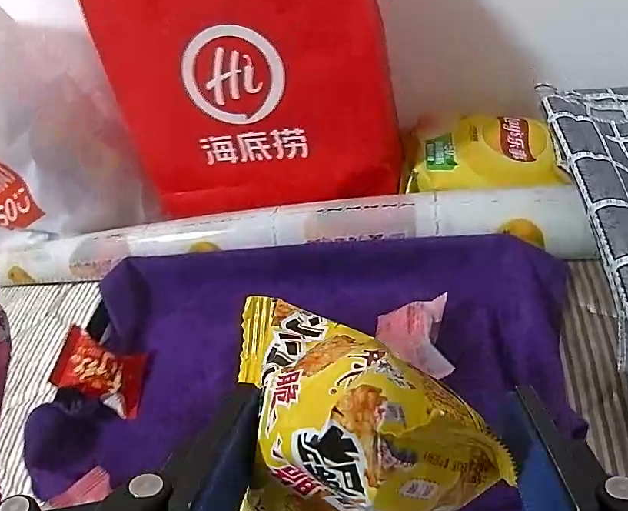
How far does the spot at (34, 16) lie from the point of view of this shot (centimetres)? 42.6
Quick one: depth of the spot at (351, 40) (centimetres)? 30.0
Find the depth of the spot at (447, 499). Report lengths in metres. 0.095
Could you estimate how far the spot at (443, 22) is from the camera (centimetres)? 39.0
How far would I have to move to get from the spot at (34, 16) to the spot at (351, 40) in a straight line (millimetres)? 397
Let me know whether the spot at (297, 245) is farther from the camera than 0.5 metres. No
